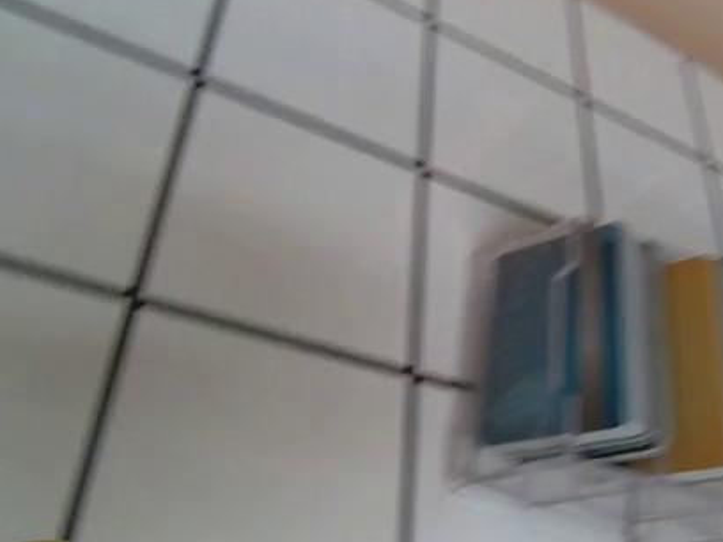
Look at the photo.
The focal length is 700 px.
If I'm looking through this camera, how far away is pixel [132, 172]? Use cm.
Approximately 24.9 cm.
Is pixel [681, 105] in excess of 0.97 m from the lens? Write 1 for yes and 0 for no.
0
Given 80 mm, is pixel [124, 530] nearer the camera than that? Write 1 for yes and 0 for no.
0
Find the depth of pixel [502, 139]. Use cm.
I'd say 34.7 cm.
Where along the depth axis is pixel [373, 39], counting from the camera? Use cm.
That's 34.1 cm.
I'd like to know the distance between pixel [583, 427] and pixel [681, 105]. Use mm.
Estimated: 308 mm.
